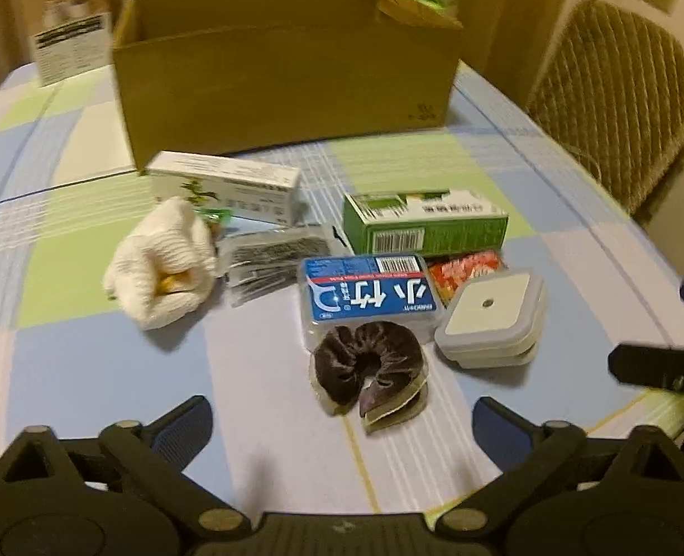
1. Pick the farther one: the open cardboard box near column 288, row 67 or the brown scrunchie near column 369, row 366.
The open cardboard box.
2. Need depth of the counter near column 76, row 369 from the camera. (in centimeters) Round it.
Approx. 22 cm.
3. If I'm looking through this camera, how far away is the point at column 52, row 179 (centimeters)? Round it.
Approx. 34 cm.
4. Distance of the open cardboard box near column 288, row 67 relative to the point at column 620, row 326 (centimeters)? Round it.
Approx. 36 cm.
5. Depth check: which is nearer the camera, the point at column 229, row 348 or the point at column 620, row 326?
The point at column 229, row 348.
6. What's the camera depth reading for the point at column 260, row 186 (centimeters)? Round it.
Approx. 30 cm.
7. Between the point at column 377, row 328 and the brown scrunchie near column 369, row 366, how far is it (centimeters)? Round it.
Approx. 2 cm.
